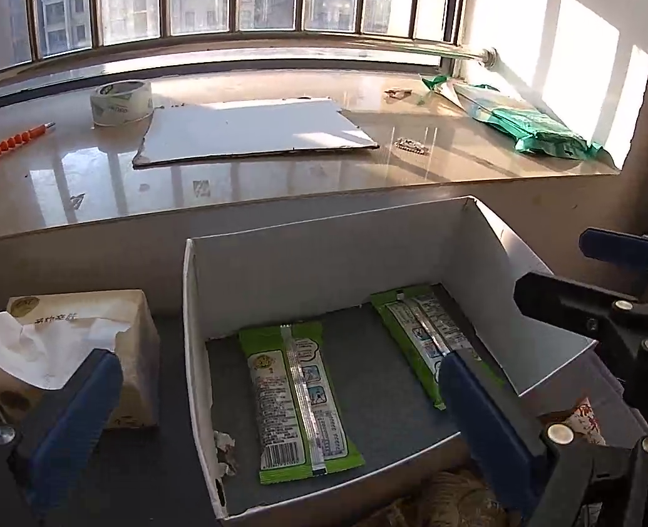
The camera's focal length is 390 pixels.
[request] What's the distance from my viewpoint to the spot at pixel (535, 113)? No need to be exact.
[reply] The distance from the camera to the spot at pixel (535, 113) comes out to 62cm.
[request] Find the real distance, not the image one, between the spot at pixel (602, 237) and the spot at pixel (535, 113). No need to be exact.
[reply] The spot at pixel (535, 113) lies at a distance from the spot at pixel (602, 237) of about 56cm.
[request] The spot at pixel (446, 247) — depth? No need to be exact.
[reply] The distance between the lens and the spot at pixel (446, 247) is 41cm.
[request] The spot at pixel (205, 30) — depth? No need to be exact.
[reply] The spot at pixel (205, 30) is at a depth of 59cm.
